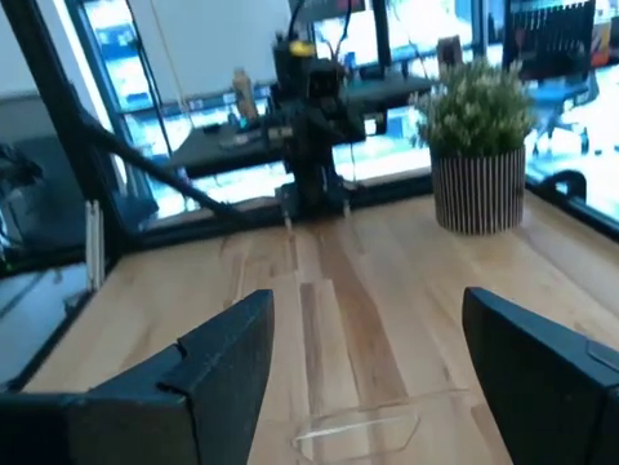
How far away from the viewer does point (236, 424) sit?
77 millimetres
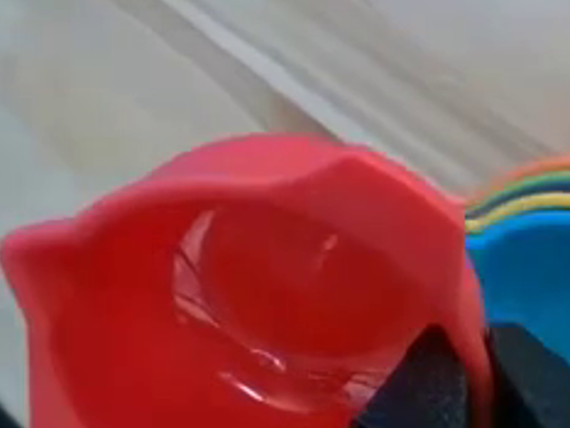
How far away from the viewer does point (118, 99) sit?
336 millimetres
